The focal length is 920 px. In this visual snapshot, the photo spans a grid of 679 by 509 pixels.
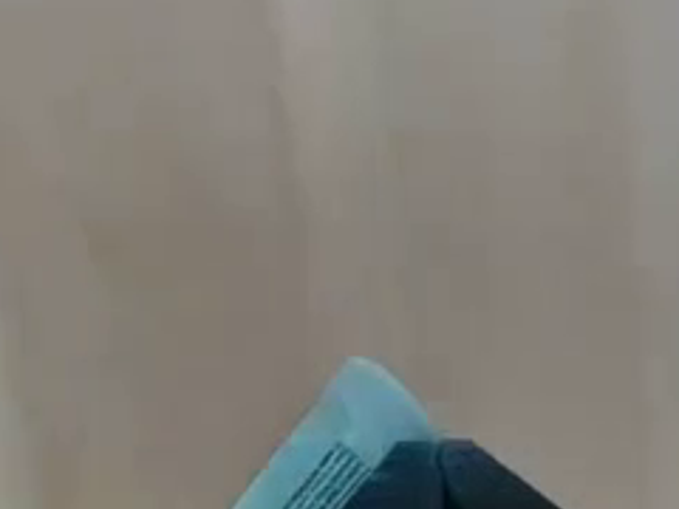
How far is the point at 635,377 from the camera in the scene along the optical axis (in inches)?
5.21

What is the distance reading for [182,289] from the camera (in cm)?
13.7

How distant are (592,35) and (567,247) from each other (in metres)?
0.029

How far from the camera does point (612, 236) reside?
129mm

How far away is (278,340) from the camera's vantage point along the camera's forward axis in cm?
13.7

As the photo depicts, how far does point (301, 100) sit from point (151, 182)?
0.025m

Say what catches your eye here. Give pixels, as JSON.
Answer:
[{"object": "white packet", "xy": [312, 487]}]

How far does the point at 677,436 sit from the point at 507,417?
25mm

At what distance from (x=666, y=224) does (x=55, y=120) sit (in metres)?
0.088

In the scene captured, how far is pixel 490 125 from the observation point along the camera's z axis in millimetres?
128

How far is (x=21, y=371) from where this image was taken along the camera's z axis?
14.1 centimetres

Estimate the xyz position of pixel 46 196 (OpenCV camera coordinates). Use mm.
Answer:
(-44, -8, 136)

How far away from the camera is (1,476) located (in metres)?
0.145

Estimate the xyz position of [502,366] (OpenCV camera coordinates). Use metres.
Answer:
(0.024, 0.017, 0.134)

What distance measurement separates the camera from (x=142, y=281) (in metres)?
0.137
